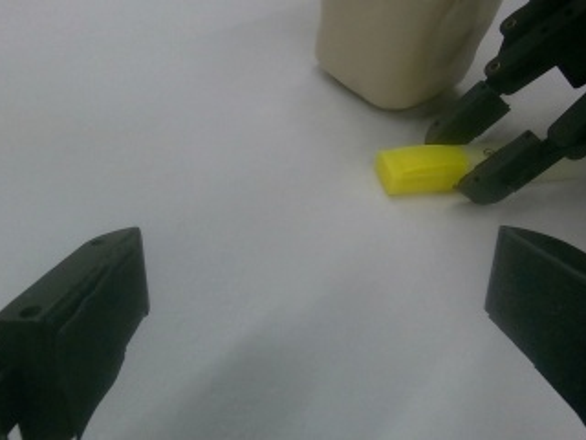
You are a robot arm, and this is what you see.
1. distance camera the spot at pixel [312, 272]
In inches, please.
Roughly 6in.
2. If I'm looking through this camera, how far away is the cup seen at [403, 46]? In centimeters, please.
It's 21cm away.
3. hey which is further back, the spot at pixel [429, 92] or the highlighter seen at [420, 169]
The spot at pixel [429, 92] lies farther out.
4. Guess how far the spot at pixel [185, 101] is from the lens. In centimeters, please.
Looks like 23cm.
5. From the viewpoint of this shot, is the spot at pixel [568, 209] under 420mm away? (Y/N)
Y
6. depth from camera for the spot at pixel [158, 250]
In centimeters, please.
Somewhere near 16cm.
